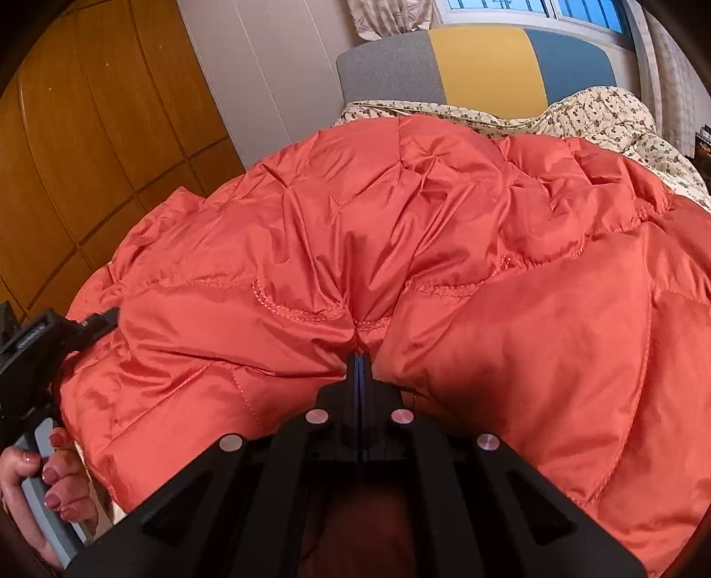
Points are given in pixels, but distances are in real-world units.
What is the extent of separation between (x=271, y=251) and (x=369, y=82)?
3.283 feet

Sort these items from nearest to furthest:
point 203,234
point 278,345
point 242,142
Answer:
1. point 278,345
2. point 203,234
3. point 242,142

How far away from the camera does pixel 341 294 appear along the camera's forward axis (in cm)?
12.5

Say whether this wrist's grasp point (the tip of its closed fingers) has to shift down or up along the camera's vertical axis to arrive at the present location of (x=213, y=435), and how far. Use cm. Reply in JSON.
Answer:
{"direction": "down", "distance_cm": 2.5}

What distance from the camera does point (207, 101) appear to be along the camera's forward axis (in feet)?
3.851

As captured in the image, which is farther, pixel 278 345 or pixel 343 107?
pixel 343 107

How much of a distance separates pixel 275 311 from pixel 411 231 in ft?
0.239

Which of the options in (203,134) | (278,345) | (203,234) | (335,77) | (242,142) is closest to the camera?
(278,345)

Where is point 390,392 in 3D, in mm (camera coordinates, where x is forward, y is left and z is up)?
(90, -12, -33)

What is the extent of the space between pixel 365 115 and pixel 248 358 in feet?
3.218

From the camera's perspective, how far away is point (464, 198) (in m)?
0.124

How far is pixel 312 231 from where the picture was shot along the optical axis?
0.417ft

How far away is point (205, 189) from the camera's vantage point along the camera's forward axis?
1317mm

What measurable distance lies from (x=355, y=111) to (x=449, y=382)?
1021 mm

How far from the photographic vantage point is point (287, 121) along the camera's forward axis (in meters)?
1.264

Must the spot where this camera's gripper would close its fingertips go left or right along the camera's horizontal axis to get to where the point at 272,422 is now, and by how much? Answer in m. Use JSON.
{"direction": "left", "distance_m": 0.038}

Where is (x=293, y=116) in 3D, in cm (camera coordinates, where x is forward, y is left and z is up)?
(123.0, 33.6, 99.8)

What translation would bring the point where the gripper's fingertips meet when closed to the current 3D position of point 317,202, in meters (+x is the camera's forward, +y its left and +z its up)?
(0.002, 0.020, 0.085)

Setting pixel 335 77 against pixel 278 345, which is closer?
pixel 278 345

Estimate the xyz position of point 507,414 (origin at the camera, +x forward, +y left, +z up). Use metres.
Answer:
(0.085, -0.057, -0.043)

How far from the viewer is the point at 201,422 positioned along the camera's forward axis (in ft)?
0.339

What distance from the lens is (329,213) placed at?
0.418 ft

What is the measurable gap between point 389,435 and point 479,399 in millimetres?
43

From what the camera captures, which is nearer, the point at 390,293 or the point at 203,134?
the point at 390,293

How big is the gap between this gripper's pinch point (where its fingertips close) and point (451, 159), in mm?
130

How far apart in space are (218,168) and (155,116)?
556mm

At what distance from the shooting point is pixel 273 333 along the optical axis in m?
0.119
